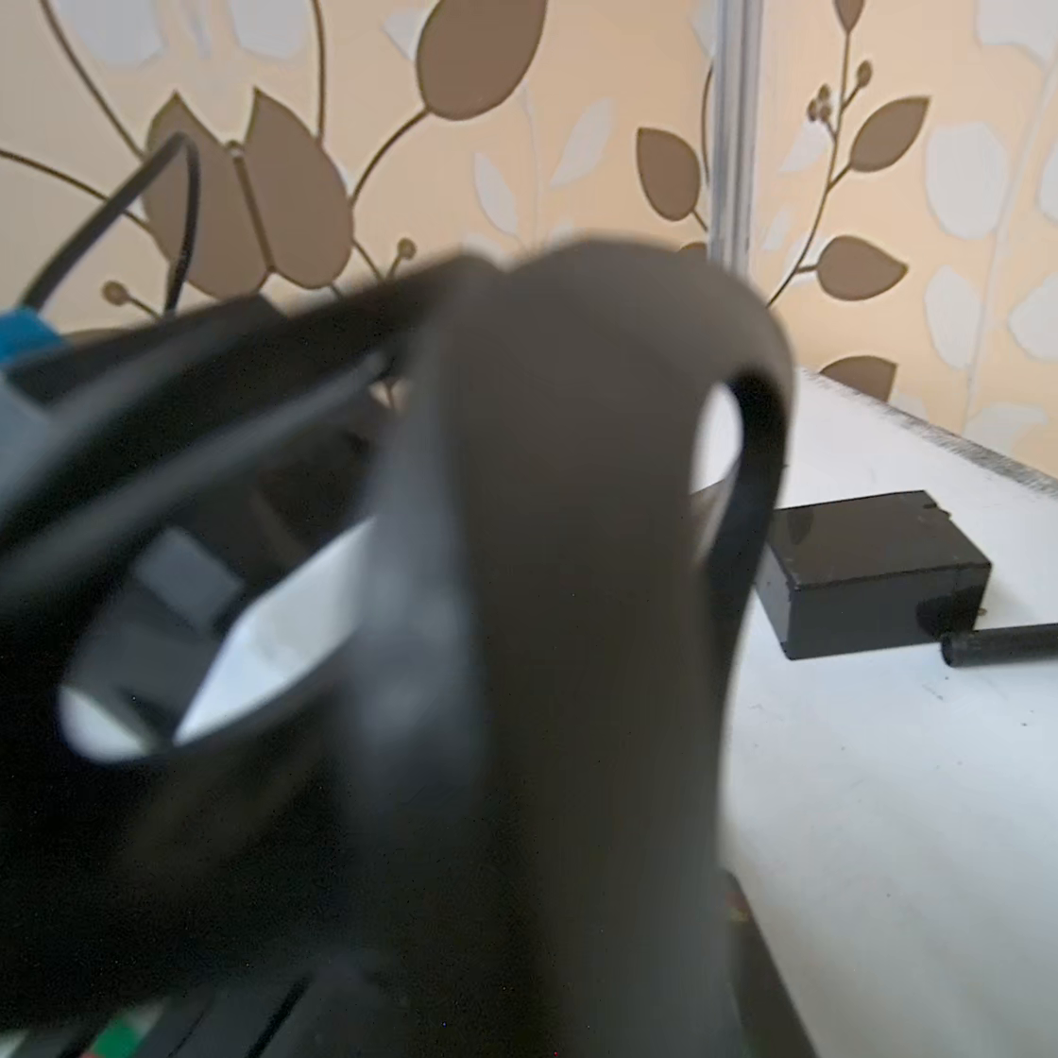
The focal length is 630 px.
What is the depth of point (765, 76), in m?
0.627
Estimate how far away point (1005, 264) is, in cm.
46.7
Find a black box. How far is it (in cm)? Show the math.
Location: (876, 572)
Edges: (863, 498), (882, 647)
Span in pixels = √((882 − 863)² + (647 − 498)²) = 150 px
Physical span ≈ 7.8 cm
Depth = focal length × physical span / span in pixels = 630 × 7.8 / 150 = 32.8 cm
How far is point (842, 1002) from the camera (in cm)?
20.6
